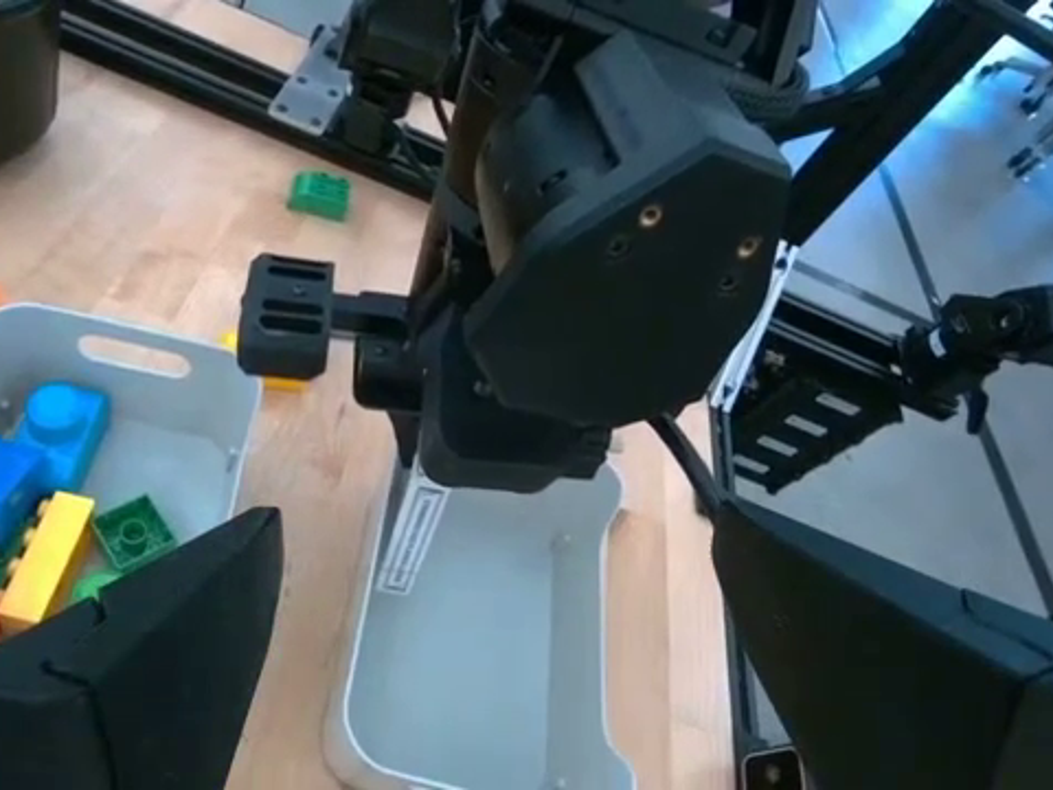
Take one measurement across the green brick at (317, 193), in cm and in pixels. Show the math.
True span ≈ 4.5 cm
Edge pixels: (292, 187), (347, 201)
Span in the image = √((347 − 292)² + (201 − 187)²) = 57 px
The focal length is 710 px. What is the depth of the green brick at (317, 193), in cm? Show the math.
Depth = focal length × true span ÷ span in the image = 710 × 4.5 ÷ 57 = 56.1 cm
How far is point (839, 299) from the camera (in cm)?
249.6
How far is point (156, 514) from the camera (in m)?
0.367
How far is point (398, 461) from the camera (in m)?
0.367
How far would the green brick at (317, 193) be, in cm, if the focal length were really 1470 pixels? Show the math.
Depth = focal length × true span ÷ span in the image = 1470 × 4.5 ÷ 57 = 116.1 cm
